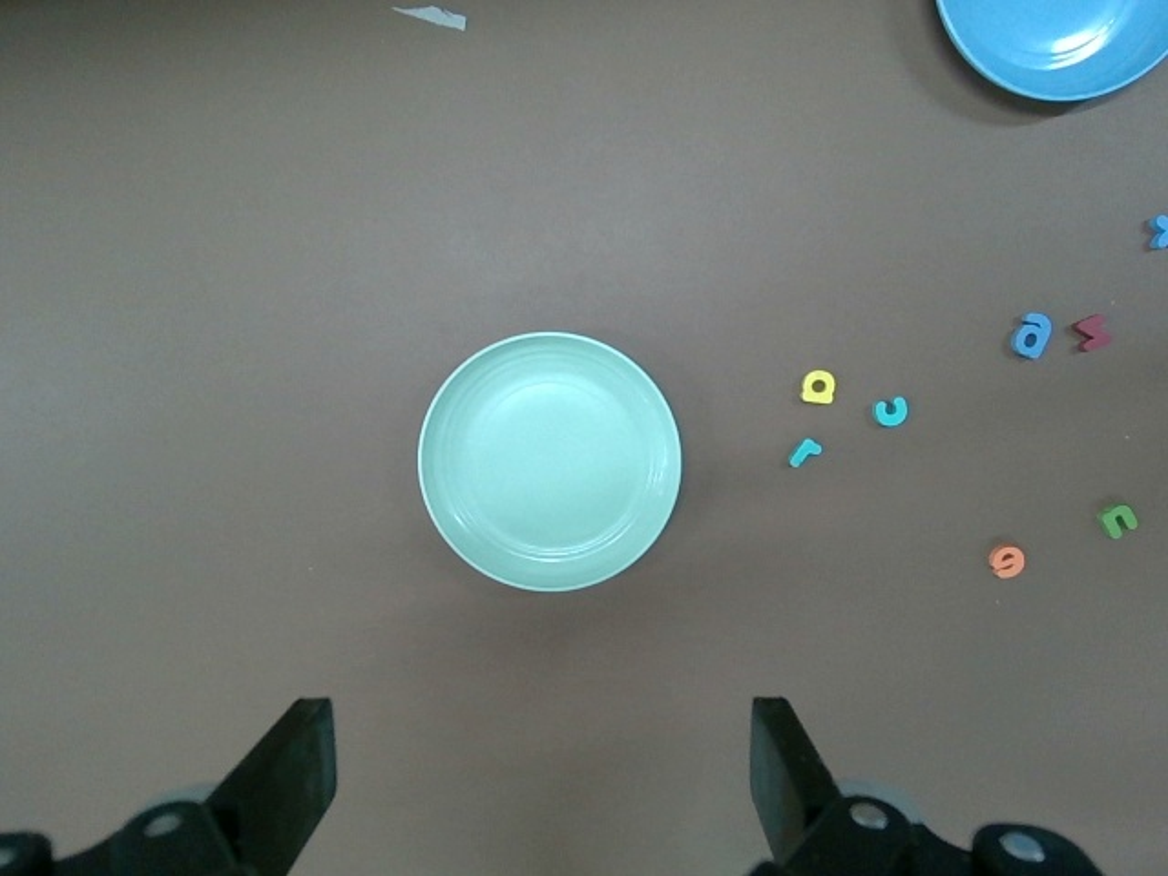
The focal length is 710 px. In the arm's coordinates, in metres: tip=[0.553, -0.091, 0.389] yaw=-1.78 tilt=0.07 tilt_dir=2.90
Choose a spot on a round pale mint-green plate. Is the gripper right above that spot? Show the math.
Round pale mint-green plate: at (550, 448)
Spot straight below the gripper: (577, 447)
Error right in the picture ≈ -0.022 m
Error up in the picture ≈ 0.001 m
Picture right, in the arm's axes = (cos(yaw), sin(yaw)) = (cos(-1.78), sin(-1.78)) = (-0.208, -0.978)
Picture up, in the arm's axes = (-sin(yaw), cos(yaw)) = (0.978, -0.208)
Move = error right × picture right + error up × picture up = -0.022 × (-0.208, -0.978) + 0.001 × (0.978, -0.208) = (0.006, 0.021) m
Goal = tip + move = (0.553, -0.091) + (0.006, 0.021) = (0.559, -0.070) m
Length of the move = √(0.006² + 0.021²) = 0.022 m
Lined up (within 0.02 m)? 0.022 ≥ 0.02, so no
